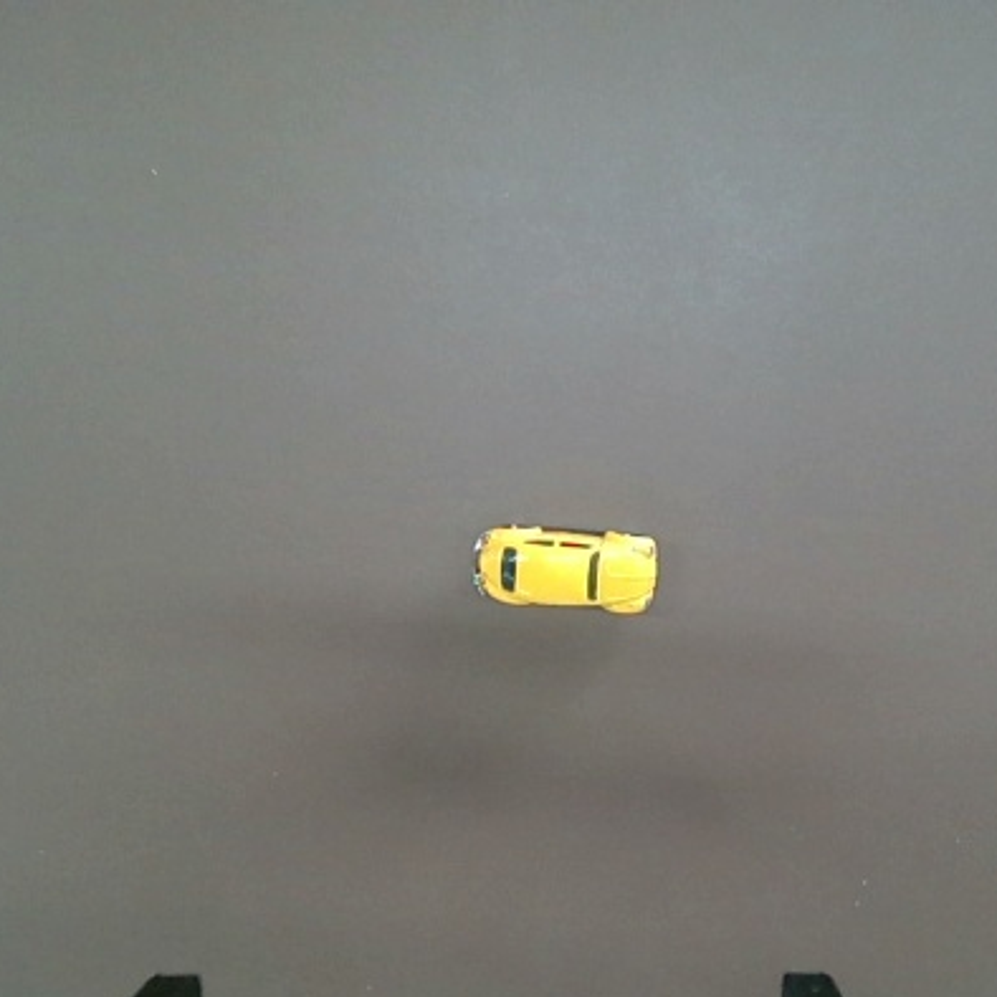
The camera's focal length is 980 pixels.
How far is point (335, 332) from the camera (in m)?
0.58
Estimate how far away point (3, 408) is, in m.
0.60
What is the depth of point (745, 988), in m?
0.66
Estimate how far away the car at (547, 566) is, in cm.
57.7
